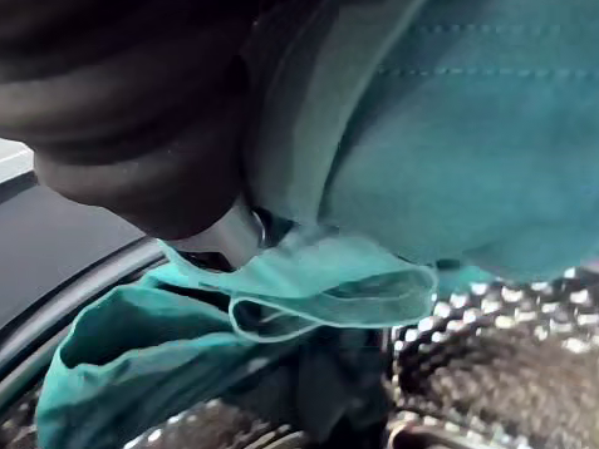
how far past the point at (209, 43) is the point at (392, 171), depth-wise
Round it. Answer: 1 inch
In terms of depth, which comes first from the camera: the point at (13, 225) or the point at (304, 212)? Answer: the point at (304, 212)
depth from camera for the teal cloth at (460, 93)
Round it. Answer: 3 inches
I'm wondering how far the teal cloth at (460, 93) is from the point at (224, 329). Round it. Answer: 4 inches
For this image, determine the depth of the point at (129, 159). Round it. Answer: 3 inches
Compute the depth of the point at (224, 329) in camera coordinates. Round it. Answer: 5 inches
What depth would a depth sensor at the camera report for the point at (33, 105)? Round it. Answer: 2 inches
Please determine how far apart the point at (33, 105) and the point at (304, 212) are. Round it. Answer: 2 inches
